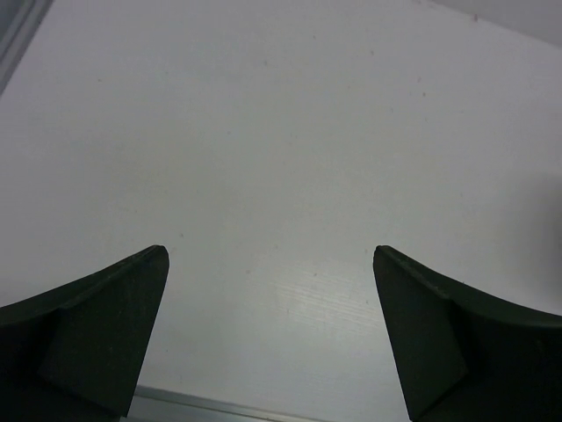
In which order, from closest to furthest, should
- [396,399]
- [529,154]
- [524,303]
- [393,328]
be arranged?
1. [393,328]
2. [396,399]
3. [524,303]
4. [529,154]

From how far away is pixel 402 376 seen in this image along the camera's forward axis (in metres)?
0.12

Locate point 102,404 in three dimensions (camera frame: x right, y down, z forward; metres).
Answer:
(-0.052, 0.054, 0.097)

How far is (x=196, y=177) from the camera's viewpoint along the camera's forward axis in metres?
0.44

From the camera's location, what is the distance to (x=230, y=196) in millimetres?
442

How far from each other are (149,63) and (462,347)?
0.51 metres

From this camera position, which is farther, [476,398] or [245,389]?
[245,389]

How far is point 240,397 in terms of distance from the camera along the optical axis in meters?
0.38

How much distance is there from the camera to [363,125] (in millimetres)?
513

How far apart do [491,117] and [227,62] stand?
439 millimetres

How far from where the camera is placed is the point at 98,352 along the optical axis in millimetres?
95

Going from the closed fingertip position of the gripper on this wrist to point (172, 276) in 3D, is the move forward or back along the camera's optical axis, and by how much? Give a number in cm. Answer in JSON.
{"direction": "forward", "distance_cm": 25.3}

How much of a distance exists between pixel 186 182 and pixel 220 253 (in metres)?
0.10

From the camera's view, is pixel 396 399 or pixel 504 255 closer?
pixel 396 399

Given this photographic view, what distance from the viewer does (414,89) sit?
55.2 centimetres

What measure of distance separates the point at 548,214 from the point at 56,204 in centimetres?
69.9

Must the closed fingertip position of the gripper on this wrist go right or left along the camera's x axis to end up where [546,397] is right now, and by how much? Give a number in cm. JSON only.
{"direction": "right", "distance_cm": 5.0}

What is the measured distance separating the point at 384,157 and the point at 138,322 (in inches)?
17.69

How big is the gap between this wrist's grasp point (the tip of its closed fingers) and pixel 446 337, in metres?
0.08

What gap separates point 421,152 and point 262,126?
0.25 metres

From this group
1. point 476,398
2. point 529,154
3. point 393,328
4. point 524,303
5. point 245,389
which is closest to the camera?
point 476,398

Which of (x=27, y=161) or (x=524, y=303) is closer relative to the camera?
(x=27, y=161)

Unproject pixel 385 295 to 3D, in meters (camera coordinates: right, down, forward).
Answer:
(0.040, 0.032, 0.136)

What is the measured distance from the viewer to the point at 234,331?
39.9 centimetres

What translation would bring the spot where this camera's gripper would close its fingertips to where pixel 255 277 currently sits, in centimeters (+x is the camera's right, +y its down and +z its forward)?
(-2.9, 5.9, 27.1)

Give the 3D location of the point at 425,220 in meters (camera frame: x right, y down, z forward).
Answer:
(0.203, 0.006, 0.489)

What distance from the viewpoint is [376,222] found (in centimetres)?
47.2
